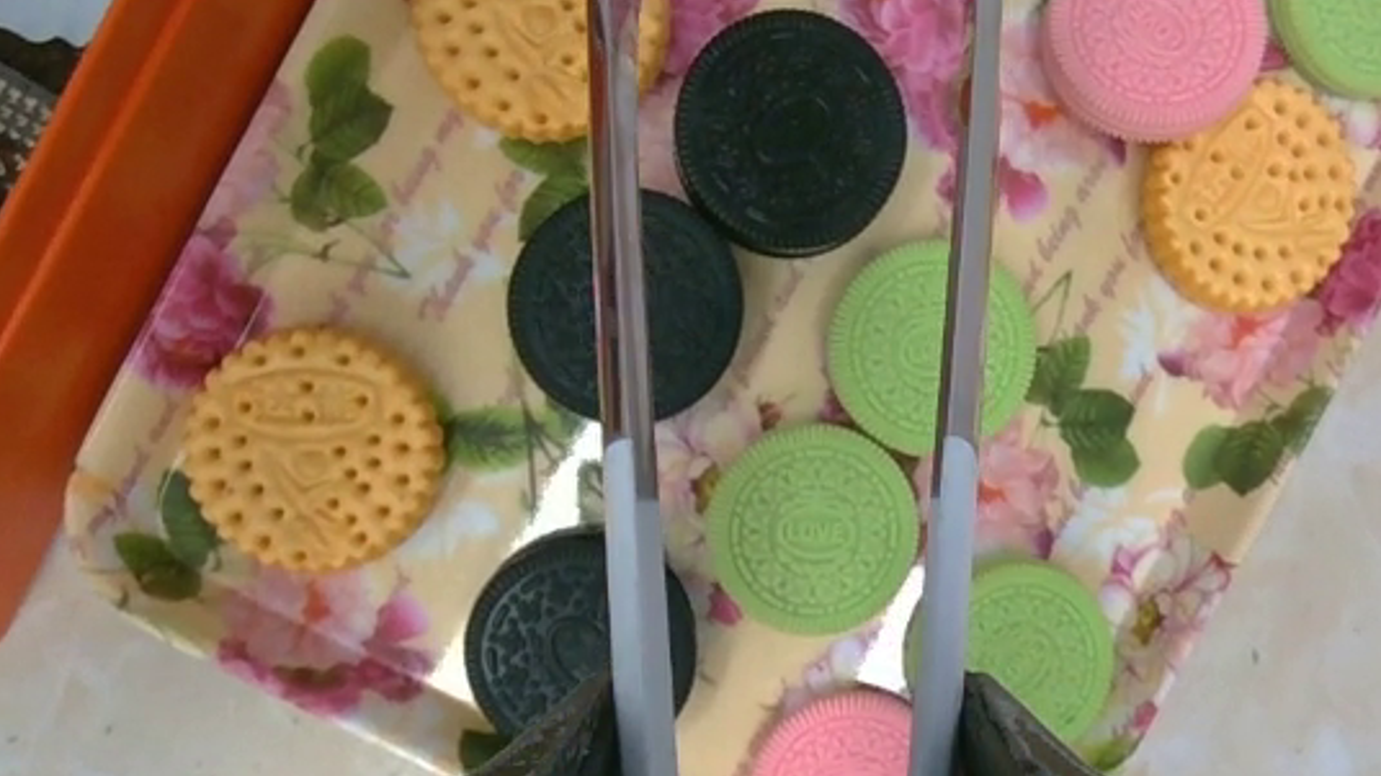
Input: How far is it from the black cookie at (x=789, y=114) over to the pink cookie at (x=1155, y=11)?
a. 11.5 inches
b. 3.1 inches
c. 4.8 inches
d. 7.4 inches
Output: b
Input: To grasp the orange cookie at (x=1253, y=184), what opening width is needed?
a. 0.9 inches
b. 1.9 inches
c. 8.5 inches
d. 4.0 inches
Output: b
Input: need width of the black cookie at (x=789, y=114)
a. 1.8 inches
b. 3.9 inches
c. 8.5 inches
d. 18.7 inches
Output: a
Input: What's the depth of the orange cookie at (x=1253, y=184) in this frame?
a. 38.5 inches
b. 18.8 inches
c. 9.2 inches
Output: c
